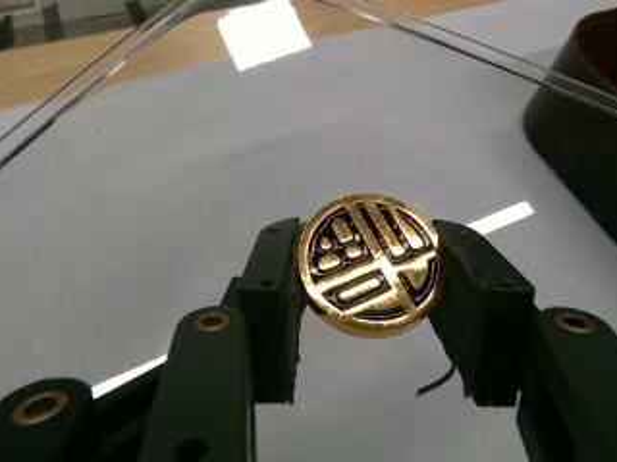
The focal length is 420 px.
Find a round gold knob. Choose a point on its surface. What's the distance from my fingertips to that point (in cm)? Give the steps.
Where the fingertips would meet: at (365, 259), depth ≈ 11.4 cm
Round gold knob: at (367, 256), depth ≈ 9.3 cm
Ahead = object depth - fingertip depth = 9.3 - 11.4 = -2.1 cm
Right of the fingertips ≈ -0.1 cm
Down from the fingertips ≈ -0.2 cm
Distance = √(ahead² + right² + down²) = √((-2.1)² + (-0.1)² + (-0.2)²) = 2.1 cm
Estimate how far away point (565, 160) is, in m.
0.253
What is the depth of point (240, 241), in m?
0.224
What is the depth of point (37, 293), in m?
0.202
